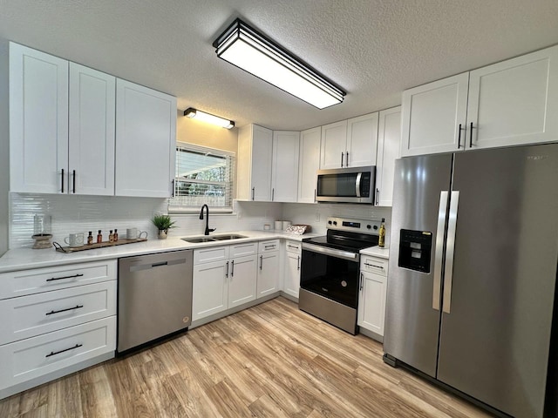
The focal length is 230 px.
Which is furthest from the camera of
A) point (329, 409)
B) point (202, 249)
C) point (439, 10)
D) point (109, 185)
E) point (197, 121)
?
point (197, 121)

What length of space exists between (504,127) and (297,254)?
7.54ft

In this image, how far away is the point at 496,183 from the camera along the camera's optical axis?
1.53 m

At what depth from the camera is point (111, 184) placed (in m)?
2.10

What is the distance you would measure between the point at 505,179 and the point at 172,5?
226 centimetres

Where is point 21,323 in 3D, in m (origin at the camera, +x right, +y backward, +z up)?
(-1.73, -1.55, -0.77)

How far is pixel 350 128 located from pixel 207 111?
1773mm

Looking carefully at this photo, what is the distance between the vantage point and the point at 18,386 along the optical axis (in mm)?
1579

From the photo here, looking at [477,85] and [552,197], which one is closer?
[552,197]

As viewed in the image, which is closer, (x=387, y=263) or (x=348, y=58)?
(x=348, y=58)

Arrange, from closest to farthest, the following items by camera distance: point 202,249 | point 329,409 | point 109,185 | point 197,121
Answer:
point 329,409
point 109,185
point 202,249
point 197,121

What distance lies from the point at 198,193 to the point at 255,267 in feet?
4.18

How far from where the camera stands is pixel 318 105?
239 cm

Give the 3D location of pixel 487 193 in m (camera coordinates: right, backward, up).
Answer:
(1.40, -1.55, 0.10)

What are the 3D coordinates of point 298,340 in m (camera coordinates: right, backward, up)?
(0.20, -2.35, -1.34)

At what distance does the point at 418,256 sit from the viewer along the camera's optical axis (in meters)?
1.87

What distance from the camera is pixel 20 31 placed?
1.52m

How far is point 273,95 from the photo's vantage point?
230 centimetres

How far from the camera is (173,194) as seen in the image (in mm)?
2607

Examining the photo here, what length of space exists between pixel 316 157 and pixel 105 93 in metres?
2.39

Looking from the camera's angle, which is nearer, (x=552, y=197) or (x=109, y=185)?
(x=552, y=197)

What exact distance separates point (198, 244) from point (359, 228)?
6.59 ft

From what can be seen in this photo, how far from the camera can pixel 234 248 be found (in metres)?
2.75
